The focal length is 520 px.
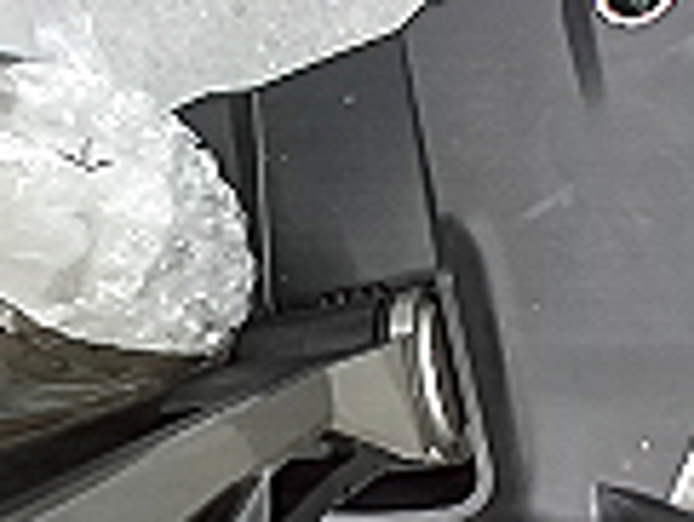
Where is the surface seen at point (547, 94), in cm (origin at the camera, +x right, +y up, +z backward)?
(18.0, 14.9, -45.8)

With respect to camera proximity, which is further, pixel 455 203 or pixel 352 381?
pixel 455 203

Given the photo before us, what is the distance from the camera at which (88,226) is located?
0.986ft

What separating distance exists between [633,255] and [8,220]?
1.435 ft

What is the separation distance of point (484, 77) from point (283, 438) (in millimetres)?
387

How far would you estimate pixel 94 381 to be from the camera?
0.957 ft

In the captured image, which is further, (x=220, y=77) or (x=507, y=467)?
(x=220, y=77)

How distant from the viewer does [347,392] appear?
0.971 feet

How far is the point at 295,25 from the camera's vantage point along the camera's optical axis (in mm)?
656

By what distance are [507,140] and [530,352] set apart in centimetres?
19.4

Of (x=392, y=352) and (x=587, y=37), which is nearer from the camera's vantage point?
(x=392, y=352)

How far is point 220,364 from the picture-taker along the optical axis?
1.219 feet

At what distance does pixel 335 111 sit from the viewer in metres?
0.575

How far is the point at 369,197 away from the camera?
550mm

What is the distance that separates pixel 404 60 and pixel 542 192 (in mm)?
196

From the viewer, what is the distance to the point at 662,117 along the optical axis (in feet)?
1.363

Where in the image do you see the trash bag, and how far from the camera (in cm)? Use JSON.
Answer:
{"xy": [100, 209], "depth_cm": 30.5}

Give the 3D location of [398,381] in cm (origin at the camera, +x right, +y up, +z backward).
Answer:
(3.2, -7.4, -31.6)
